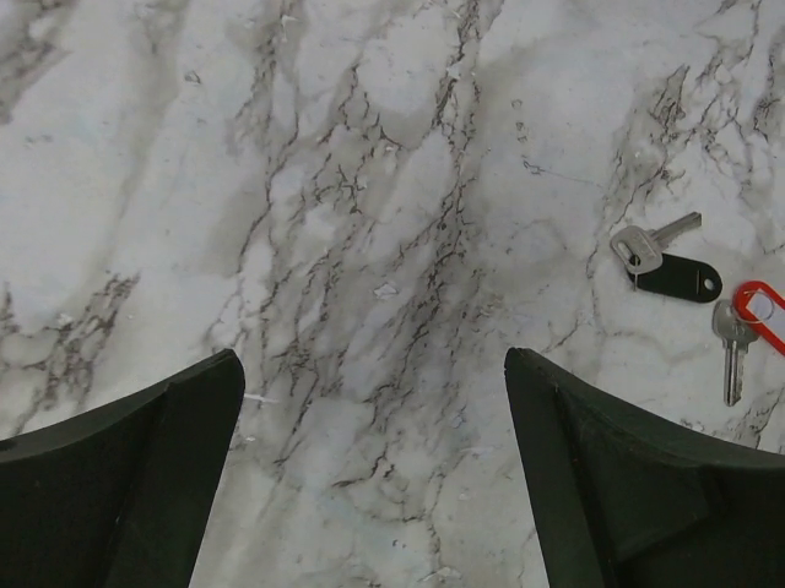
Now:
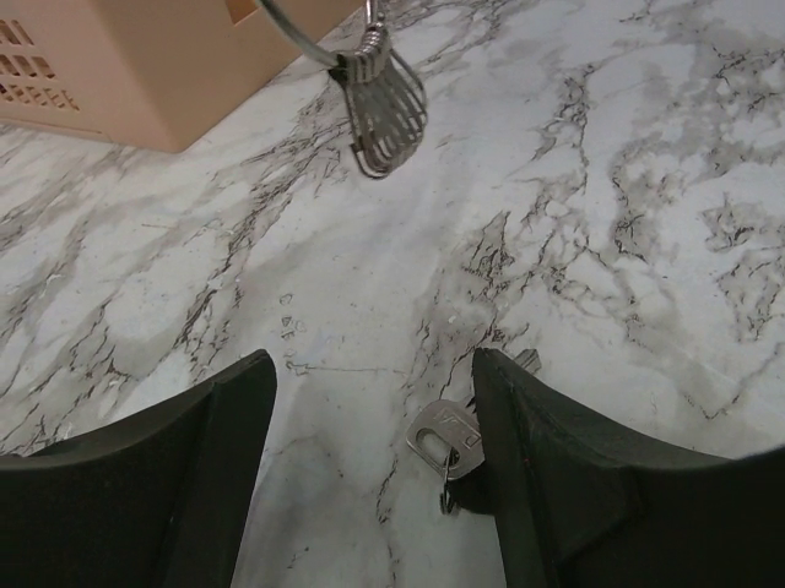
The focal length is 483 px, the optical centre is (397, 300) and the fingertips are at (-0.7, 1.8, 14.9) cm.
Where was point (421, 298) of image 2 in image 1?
[618, 131]
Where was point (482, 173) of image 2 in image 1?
[675, 15]
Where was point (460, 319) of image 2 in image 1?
[642, 155]
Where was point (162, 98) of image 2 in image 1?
out of view
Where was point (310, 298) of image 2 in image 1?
[536, 107]
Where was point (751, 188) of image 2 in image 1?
out of view
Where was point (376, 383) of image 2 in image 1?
[585, 191]
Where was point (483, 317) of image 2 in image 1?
[657, 158]
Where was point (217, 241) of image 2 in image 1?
[446, 23]
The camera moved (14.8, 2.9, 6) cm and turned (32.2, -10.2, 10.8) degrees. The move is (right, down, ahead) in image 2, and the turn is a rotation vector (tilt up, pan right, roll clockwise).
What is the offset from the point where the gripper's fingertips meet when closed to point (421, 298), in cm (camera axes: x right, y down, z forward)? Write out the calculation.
Same point in image 1: (618, 131)
Lens distortion: small
With the camera's turn undone = (618, 131) rotated by (-32.2, 10.2, -10.8) degrees = (704, 358)
Shift in x = 704 - 421 = 283 px
Pixels from centre = 704 - 397 = 307 px
Depth = (focal length · move right - pixels from centre · move ahead) / shift = (483 · 14.8 - 307 · 6) / 283 = (7148.4 - 1842) / 283 = 5306.4 / 283 = 18.8 cm
Right of the camera = (x - centre x) · depth / focal length = (421 - 397) · 18.8 / 483 = 0.9 cm
Down from the camera = (y - centre y) · depth / focal length = (298 - 300) · 18.8 / 483 = -0.1 cm
Offset = (right, down, depth) - fingertips = (0.9, -0.1, 18.8) - (-0.7, 1.8, 14.9) = (1.6, -1.9, 3.9) cm
Would closing now pinch that exact spot? no
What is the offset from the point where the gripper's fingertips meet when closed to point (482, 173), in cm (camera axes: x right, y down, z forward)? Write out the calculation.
Same point in image 1: (675, 15)
Lens distortion: small
With the camera's turn undone = (675, 15) rotated by (-32.2, 10.2, -10.8) degrees = (708, 252)
Shift in x = 708 - 482 = 226 px
Pixels from centre = 708 - 397 = 311 px
Depth = (focal length · move right - pixels from centre · move ahead) / shift = (483 · 14.8 - 311 · 6) / 226 = (7148.4 - 1866) / 226 = 5282.4 / 226 = 23.4 cm
Right of the camera = (x - centre x) · depth / focal length = (482 - 397) · 23.4 / 483 = 4.1 cm
Down from the camera = (y - centre y) · depth / focal length = (173 - 300) · 23.4 / 483 = -6.2 cm
Offset = (right, down, depth) - fingertips = (4.1, -6.2, 23.4) - (-0.7, 1.8, 14.9) = (4.8, -8.0, 8.5) cm
Would closing now pinch that exact spot? no
